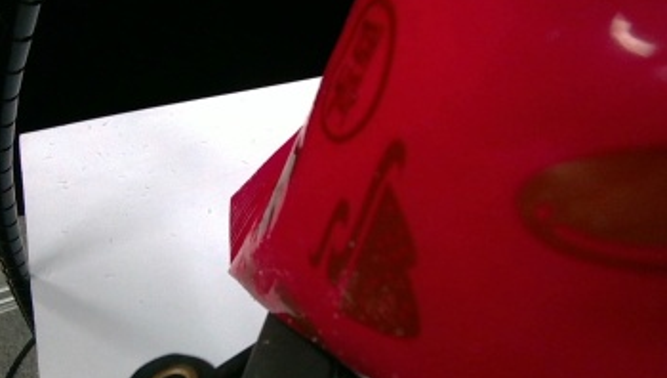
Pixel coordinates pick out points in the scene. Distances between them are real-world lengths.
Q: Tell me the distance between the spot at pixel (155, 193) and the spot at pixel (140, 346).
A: 121 millimeters
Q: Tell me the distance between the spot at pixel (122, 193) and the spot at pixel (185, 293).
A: 106 millimeters
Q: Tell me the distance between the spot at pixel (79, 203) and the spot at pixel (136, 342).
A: 127 millimeters
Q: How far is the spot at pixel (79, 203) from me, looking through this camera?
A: 263 millimeters
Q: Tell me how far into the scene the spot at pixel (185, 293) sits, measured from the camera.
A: 210 millimeters
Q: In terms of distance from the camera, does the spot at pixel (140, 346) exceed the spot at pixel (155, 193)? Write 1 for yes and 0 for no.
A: 0
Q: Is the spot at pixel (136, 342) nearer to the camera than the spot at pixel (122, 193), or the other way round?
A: the spot at pixel (136, 342)
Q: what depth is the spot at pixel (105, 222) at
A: 250 millimeters
